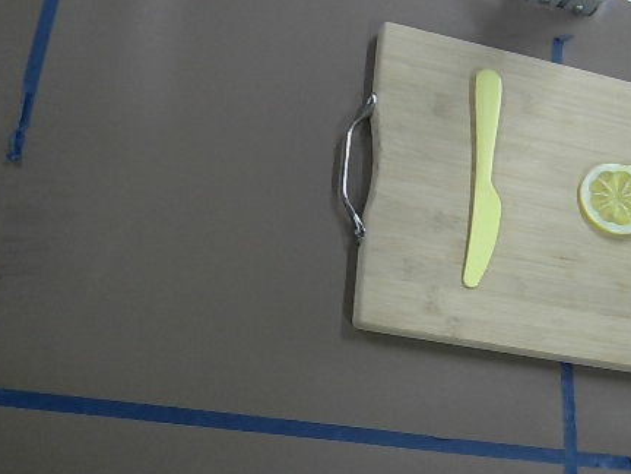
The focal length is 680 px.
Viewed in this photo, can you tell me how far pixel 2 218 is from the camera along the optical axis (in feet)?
1.437

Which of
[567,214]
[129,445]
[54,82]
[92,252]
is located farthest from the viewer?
[567,214]

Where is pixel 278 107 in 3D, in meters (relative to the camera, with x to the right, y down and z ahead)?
(-0.027, -0.096, 0.505)

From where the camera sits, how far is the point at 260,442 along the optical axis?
431mm

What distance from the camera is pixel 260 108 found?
50.2 cm

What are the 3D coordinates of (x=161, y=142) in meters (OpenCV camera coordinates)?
(-0.107, -0.066, 0.477)

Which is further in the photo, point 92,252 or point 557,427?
point 557,427

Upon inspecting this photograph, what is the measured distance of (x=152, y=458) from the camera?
0.414m

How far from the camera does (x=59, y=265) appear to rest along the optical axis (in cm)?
43.7

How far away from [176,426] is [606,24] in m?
0.497

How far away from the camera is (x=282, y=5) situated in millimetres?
533

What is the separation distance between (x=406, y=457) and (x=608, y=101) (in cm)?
33.5

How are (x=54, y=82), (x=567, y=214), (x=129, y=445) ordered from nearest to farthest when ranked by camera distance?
(x=129, y=445) < (x=54, y=82) < (x=567, y=214)

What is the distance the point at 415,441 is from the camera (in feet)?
1.487

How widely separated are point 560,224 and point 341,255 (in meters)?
0.172

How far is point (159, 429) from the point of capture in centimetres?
42.1

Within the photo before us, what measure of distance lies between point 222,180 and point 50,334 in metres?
0.151

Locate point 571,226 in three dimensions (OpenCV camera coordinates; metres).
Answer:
(0.196, -0.008, 0.514)

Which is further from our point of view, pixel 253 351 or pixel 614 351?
pixel 614 351

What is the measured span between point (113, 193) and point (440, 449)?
27.9 cm

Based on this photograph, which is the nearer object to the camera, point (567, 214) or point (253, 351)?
point (253, 351)

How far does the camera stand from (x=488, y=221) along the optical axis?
1.637 feet

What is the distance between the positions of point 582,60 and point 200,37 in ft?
1.063
